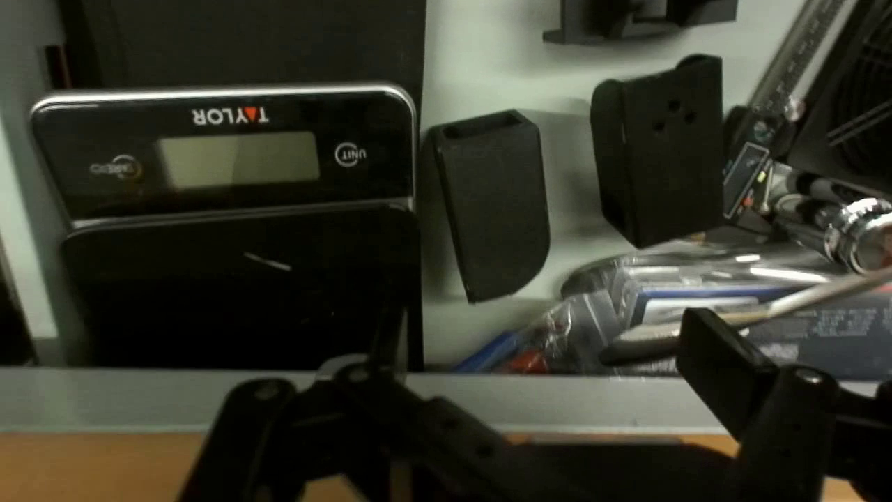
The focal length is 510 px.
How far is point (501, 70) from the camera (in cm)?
24.5
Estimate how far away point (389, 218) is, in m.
0.23
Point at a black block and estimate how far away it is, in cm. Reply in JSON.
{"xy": [658, 153], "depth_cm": 22.7}
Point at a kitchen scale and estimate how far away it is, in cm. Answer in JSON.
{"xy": [237, 153], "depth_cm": 21.3}
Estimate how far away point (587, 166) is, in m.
0.27
